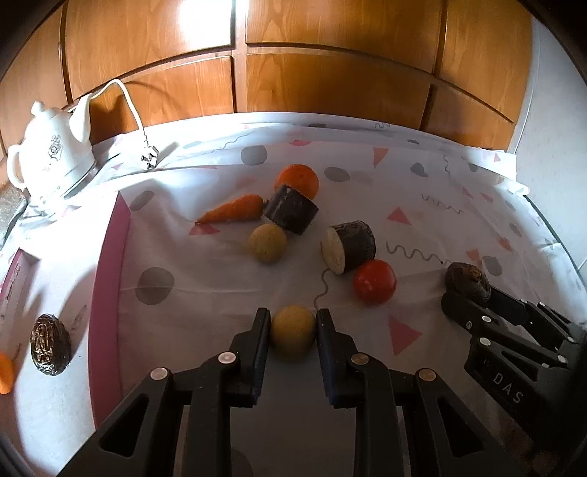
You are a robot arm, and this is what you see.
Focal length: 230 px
Prompt: Find the depth of the red tomato at (375, 281).
Response: Roughly 127 mm.

Prompt: Now determine: the yellow round fruit at (292, 332) or the orange at (298, 180), which is farther from the camera?
Response: The orange, I'd say.

Prompt: Which of these two is further from the camera: the carrot at (233, 214), the spot at pixel (250, 317)?
Response: That would be the carrot at (233, 214).

Prompt: Give me the range from the camera to the pink strip at (108, 294).
Response: Depth: 108 mm.

Prompt: What is the distance between the camera and the spot at pixel (481, 276)?
Response: 130 mm, roughly.

Prompt: How far does the spot at pixel (436, 316) lie from the point of view of this shot?
Response: I'd say 132 mm.

Prompt: Next: depth of the spot at pixel (145, 127) minus depth of the spot at pixel (407, 194).
Response: Around 81 mm, I think.

